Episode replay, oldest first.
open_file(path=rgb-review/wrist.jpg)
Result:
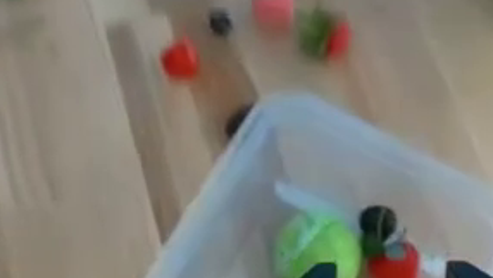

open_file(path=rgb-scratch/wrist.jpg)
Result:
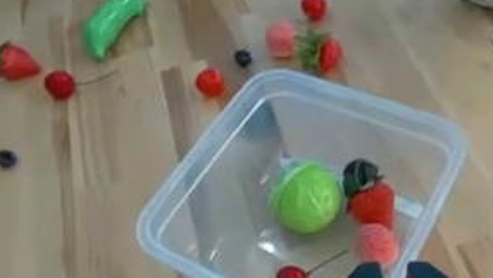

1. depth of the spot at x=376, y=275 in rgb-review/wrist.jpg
326 mm
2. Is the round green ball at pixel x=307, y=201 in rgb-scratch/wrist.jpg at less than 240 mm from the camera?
no
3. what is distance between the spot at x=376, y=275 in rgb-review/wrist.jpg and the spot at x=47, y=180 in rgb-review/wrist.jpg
218 mm
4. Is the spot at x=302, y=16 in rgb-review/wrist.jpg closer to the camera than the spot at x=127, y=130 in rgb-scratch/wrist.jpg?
yes
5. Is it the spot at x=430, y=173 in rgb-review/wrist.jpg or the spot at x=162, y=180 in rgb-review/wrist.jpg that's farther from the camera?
the spot at x=162, y=180 in rgb-review/wrist.jpg
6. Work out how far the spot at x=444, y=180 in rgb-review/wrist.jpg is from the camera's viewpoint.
302 mm
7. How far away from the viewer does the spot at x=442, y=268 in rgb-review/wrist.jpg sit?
348 mm
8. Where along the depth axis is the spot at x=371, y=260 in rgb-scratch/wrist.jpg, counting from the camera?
377 mm
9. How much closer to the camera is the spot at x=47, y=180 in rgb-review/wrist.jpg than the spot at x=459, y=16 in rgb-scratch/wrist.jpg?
152 mm
